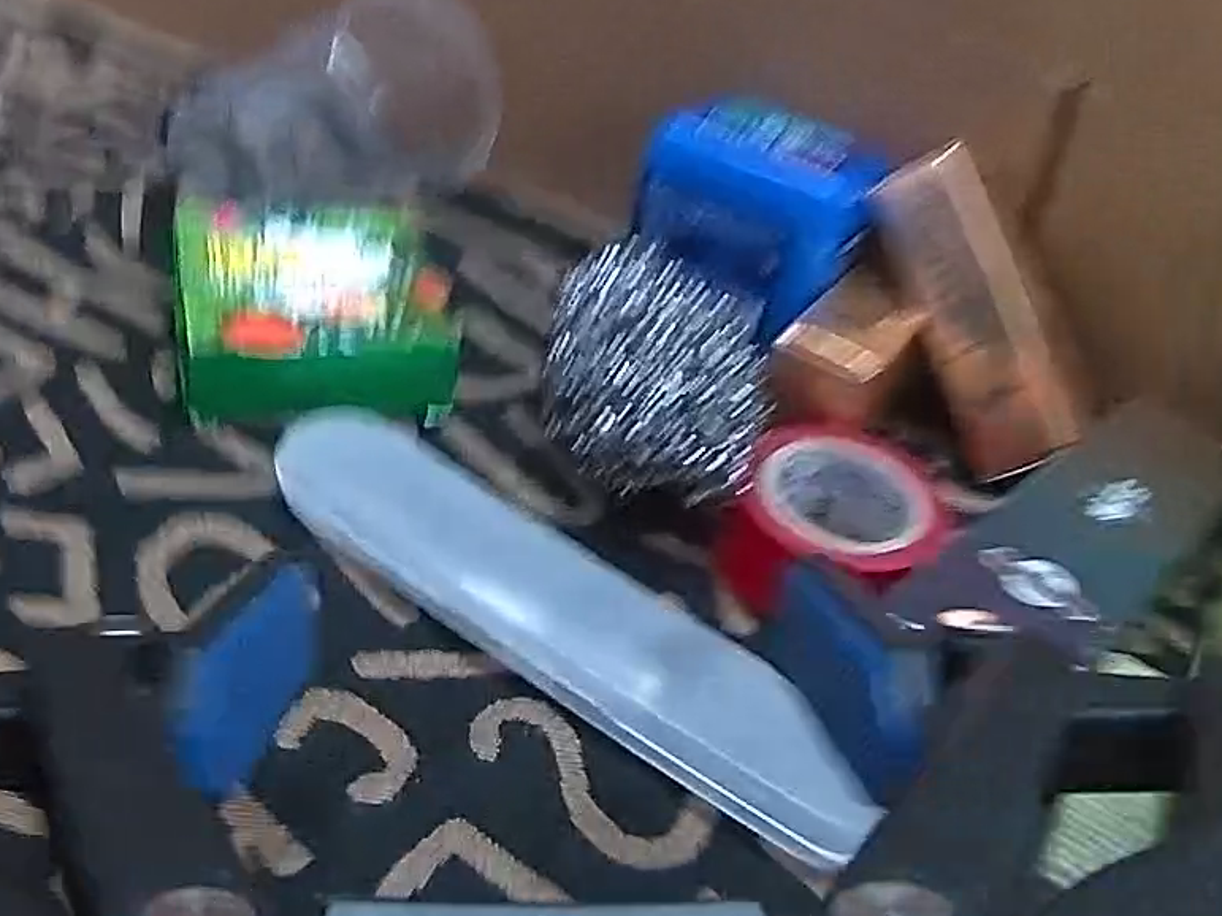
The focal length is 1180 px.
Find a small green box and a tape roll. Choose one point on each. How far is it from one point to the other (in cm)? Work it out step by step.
Small green box: pixel (297, 306), depth ≈ 25.7 cm
Tape roll: pixel (842, 499), depth ≈ 23.7 cm
Gap in the image plane ≈ 12.3 cm
Depth gap = 25.7 - 23.7 = 2.0 cm
Straight-line distance = √(gap in the image plane² + depth gap²) = √(12.3² + 2.0²) = 12.5 cm
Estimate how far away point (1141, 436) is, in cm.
27.1
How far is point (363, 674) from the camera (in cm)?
19.9
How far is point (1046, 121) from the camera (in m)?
0.292
